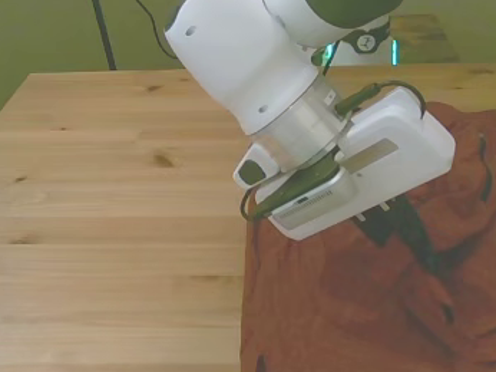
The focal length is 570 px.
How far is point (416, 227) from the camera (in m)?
0.53
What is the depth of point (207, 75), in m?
0.47
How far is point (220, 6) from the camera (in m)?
0.46
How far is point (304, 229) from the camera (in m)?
0.56
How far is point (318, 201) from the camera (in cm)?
53.7
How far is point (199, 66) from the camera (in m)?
0.47
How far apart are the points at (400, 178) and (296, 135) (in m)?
0.10
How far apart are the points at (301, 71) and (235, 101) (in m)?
0.06
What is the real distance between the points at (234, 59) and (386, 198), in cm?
18.8
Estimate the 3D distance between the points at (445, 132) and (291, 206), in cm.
16.6
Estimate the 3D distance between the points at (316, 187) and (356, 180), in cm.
4.4
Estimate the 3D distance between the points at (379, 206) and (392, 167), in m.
0.06
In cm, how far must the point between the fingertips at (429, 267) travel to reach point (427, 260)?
2.3
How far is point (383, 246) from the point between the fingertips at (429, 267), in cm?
5.2
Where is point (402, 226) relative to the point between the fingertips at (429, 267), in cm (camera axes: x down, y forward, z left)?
-4.7, -3.0, 3.3
